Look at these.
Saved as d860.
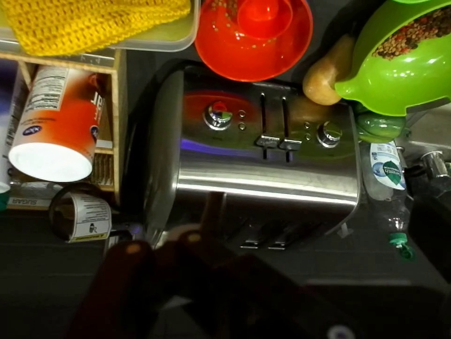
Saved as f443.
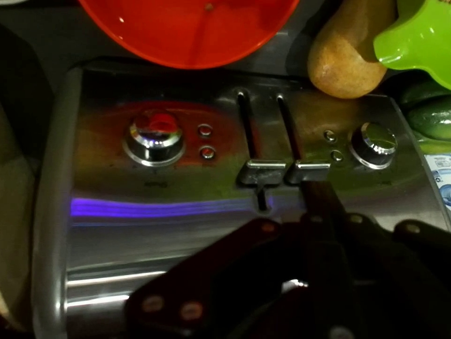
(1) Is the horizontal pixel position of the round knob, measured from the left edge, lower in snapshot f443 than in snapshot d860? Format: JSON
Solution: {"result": "no"}
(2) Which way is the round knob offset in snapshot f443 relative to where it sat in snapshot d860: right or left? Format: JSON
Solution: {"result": "right"}
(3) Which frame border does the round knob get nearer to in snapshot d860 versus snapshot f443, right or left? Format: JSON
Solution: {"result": "left"}
